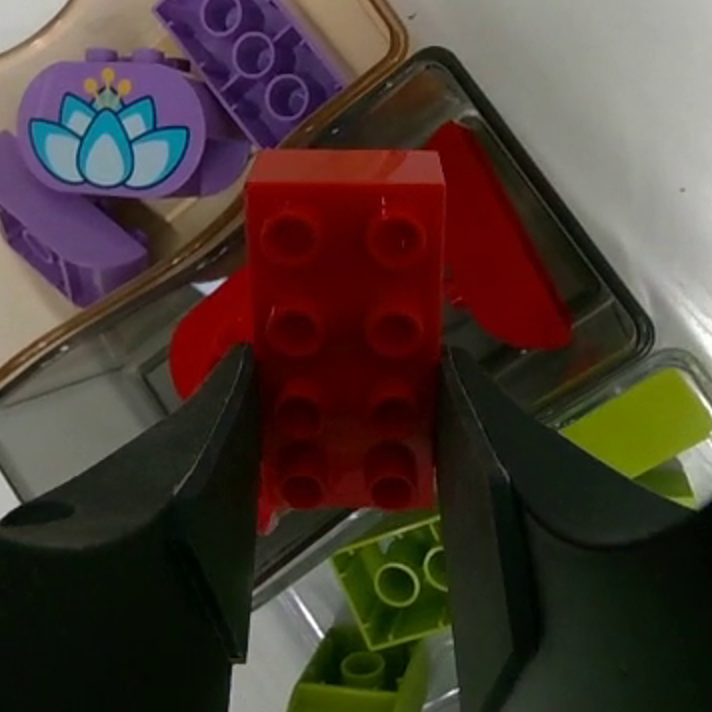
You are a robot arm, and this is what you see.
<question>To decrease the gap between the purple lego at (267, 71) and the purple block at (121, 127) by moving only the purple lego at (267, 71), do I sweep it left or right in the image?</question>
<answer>Left.</answer>
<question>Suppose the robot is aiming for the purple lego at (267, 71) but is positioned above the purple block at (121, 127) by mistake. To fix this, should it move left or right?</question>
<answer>Right.</answer>
